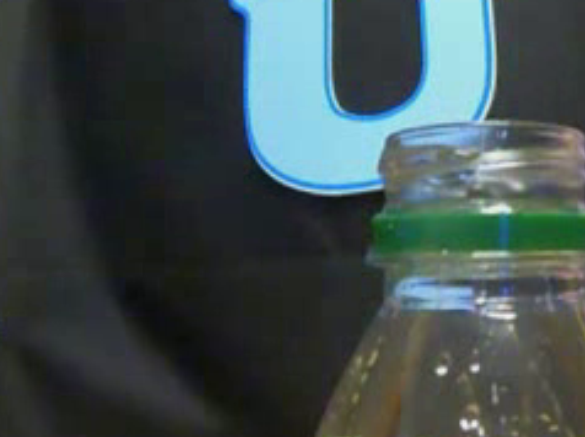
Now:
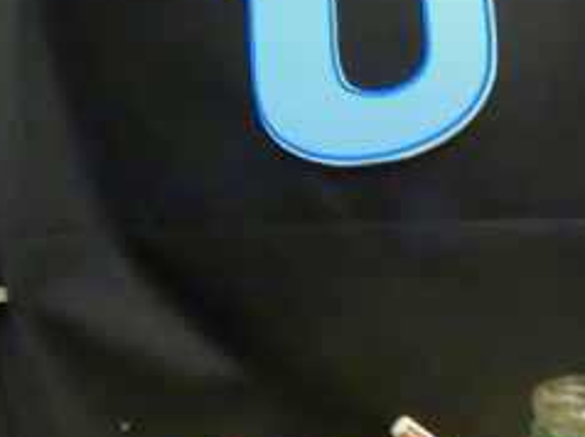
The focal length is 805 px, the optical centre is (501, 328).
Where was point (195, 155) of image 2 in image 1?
[188, 189]
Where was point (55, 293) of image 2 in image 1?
[40, 330]
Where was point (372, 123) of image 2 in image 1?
[363, 149]
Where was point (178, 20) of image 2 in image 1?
[177, 45]
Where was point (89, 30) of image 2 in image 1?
[93, 58]
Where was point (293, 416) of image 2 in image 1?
out of view
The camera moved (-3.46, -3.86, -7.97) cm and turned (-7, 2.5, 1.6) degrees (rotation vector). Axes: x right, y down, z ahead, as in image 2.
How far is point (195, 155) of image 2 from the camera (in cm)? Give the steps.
In image 1: (188, 189)
Lens distortion: too large to triangulate
Depth by eye ≈ 84.8 cm
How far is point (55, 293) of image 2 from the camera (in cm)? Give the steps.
In image 1: (40, 330)
Lens distortion: too large to triangulate
Depth by eye ≈ 97.3 cm
